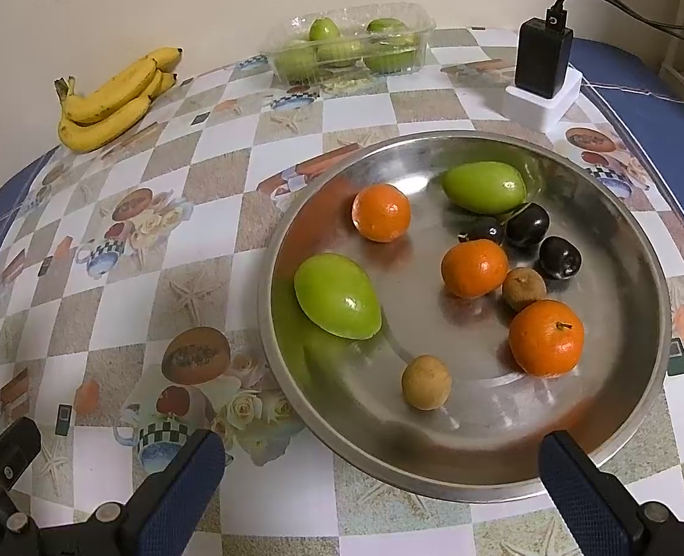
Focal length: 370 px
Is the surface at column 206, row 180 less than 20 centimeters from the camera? No.
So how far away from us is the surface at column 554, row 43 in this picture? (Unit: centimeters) 22.0 centimeters.
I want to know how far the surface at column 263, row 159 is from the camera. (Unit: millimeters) 314 millimeters.
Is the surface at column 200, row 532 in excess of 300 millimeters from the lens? No.
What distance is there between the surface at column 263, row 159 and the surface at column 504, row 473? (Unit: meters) 0.297 meters.
